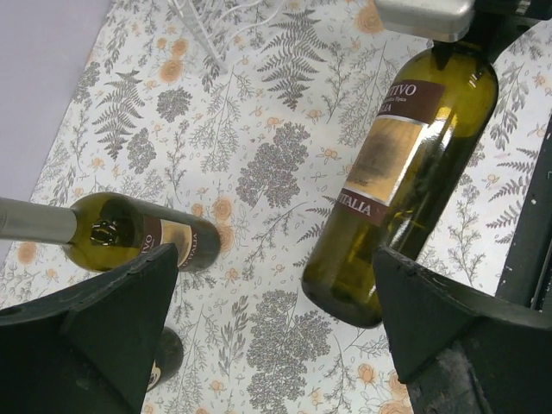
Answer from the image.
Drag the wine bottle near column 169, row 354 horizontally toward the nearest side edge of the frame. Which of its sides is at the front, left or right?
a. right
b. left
b.
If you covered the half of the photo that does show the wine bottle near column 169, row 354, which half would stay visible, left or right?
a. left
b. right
b.
